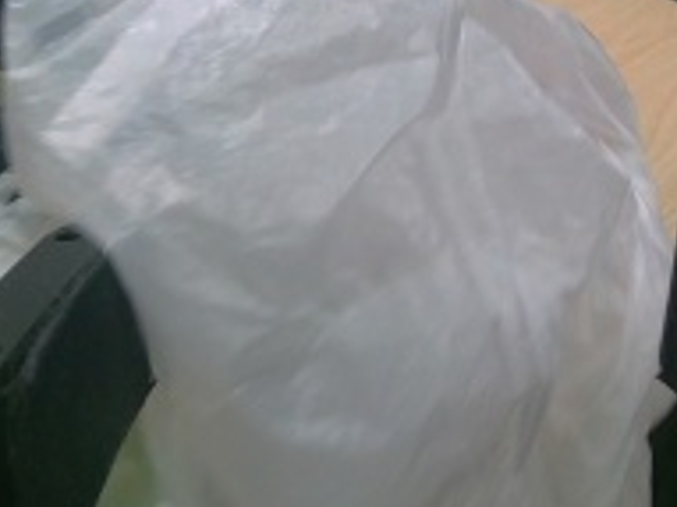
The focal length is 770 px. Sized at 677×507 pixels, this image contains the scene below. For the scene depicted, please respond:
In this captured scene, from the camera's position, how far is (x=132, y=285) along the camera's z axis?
3.81 inches

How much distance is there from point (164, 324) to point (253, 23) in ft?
0.166

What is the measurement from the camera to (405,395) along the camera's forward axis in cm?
10.7

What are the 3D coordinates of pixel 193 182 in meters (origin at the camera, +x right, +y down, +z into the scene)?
(-0.019, -0.009, 0.101)

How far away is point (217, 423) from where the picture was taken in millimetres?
100

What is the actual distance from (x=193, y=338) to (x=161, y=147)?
27 millimetres

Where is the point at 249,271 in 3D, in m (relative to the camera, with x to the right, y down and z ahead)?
(-0.011, 0.002, 0.099)

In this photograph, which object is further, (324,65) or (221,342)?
(324,65)

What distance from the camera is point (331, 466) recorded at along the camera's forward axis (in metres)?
0.102

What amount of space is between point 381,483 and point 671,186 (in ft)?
1.389

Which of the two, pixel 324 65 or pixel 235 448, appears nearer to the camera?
pixel 235 448

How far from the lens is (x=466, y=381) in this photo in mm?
112

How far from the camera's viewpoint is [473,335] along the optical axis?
11.4 cm

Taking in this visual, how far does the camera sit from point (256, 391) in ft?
0.327

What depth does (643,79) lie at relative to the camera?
1.860 ft

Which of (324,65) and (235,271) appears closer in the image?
(235,271)

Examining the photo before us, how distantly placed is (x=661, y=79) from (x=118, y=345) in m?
0.564

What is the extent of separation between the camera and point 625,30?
623mm

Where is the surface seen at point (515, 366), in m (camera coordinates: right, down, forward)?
(0.027, 0.017, 0.117)

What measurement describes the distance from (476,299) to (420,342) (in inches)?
0.52

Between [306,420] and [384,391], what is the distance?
0.46 inches
